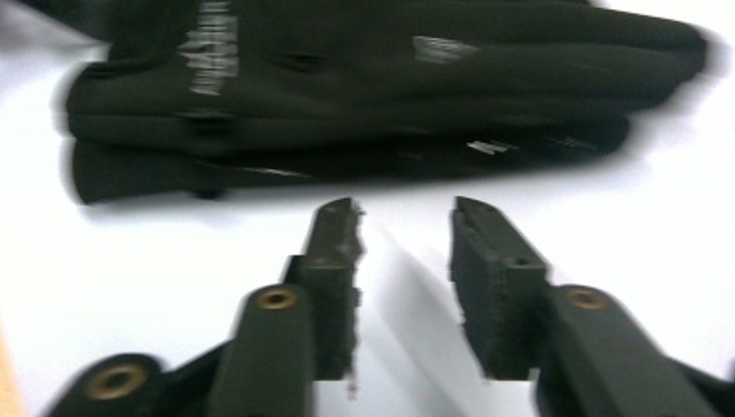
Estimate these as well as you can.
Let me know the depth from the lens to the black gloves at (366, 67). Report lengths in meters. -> roughly 0.129 meters
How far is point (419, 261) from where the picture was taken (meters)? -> roughly 0.133 meters
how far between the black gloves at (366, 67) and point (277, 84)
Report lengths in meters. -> roughly 0.029 meters
